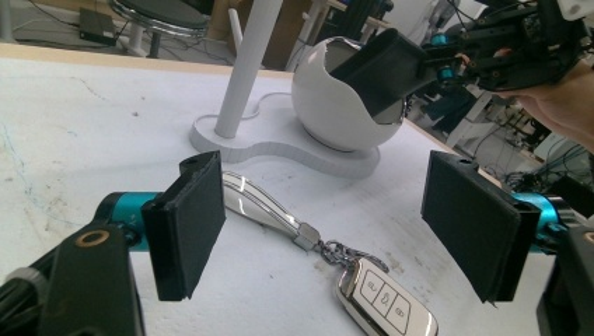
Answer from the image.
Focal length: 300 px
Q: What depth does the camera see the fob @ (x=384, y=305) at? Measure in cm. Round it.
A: 19cm
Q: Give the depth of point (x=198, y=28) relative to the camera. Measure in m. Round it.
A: 1.04m
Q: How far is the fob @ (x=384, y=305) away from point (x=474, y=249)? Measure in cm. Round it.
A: 12cm
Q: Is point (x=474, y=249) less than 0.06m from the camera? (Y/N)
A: N
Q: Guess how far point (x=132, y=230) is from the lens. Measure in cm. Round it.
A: 8cm
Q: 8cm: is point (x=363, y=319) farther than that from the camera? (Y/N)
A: Y
